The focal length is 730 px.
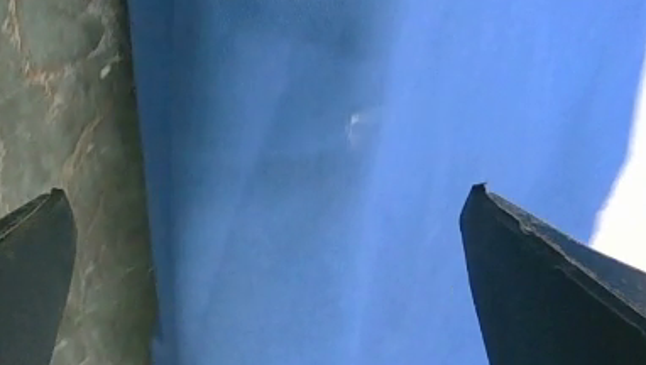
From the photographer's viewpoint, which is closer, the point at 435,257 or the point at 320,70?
the point at 320,70

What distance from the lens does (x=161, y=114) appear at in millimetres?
200

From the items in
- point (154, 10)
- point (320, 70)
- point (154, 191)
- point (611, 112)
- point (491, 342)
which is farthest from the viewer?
point (611, 112)

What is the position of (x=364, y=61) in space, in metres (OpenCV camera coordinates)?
(0.009, -0.028, 0.166)

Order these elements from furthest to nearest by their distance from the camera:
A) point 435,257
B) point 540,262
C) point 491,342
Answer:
point 435,257 → point 491,342 → point 540,262

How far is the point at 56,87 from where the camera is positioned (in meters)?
0.194

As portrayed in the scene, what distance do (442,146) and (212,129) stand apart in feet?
0.406

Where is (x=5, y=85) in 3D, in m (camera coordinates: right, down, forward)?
(-0.081, -0.025, 0.181)

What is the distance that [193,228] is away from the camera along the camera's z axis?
0.564 ft

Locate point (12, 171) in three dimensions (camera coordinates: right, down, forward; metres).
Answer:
(-0.084, -0.003, 0.194)

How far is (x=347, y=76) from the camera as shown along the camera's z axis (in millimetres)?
165

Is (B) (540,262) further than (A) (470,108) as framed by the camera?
No

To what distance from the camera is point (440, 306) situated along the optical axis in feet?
1.100

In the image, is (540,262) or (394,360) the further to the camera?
(394,360)

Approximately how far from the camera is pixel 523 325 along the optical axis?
0.388ft

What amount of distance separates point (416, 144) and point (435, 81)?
0.022 m

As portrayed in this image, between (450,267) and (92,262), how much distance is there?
0.159m

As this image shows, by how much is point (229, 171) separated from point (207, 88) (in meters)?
0.020

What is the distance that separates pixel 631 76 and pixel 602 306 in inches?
13.03

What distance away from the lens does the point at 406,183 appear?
0.248 m

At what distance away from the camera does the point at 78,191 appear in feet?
0.708

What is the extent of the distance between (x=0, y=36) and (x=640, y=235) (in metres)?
0.535

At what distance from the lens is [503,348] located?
12.9 cm
